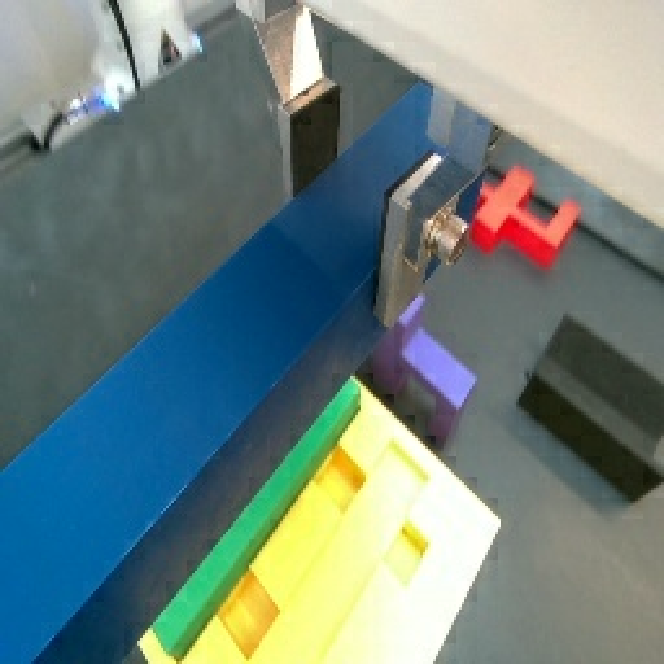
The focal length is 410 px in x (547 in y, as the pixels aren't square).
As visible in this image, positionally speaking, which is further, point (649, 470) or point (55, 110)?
point (55, 110)

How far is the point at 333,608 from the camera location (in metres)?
0.299

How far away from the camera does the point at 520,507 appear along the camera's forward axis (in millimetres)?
376

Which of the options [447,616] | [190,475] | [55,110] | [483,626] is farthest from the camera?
[55,110]

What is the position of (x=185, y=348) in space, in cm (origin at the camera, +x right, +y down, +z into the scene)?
(-4.1, 0.3, 12.1)

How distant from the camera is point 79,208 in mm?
373

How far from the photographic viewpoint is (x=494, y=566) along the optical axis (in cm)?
35.4

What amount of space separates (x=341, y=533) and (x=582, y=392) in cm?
28.2

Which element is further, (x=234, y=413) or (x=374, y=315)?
(x=374, y=315)

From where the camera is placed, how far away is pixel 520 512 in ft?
1.228

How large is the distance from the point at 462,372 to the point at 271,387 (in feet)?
0.931

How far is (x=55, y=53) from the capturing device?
67.0 centimetres

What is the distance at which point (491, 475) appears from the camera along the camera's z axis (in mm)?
390

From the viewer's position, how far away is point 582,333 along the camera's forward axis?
419 mm

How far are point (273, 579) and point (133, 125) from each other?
1.119 feet

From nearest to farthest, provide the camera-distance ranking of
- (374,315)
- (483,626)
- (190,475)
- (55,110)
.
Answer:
1. (190,475)
2. (374,315)
3. (483,626)
4. (55,110)

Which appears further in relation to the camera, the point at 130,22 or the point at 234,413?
the point at 130,22

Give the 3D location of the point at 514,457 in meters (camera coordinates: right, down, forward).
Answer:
(0.187, 0.091, 0.397)

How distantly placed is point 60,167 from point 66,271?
0.230 ft

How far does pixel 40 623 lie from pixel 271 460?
0.069 meters

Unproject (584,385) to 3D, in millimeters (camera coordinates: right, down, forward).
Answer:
(273, 40, 422)

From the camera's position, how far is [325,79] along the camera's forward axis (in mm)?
144

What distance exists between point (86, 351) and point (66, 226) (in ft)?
0.288
